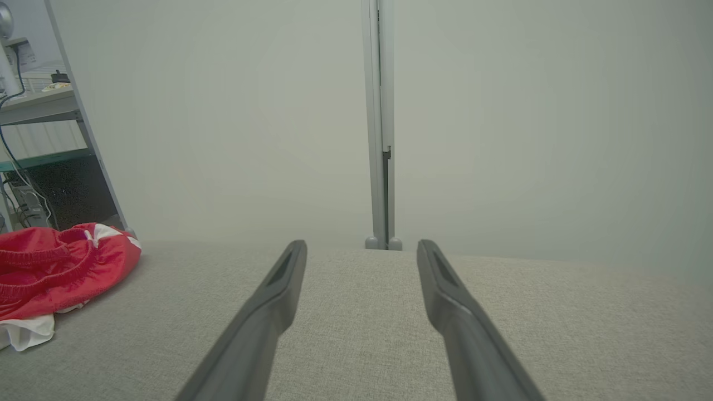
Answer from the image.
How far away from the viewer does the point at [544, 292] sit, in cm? 33.8 centimeters
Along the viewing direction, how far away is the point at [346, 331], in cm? 28.8 centimeters
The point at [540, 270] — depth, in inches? 15.4 inches
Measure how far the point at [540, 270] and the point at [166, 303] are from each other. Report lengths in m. 0.516 meters
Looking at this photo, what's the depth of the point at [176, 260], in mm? 487 millimeters
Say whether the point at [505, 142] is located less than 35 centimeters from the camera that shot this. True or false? false
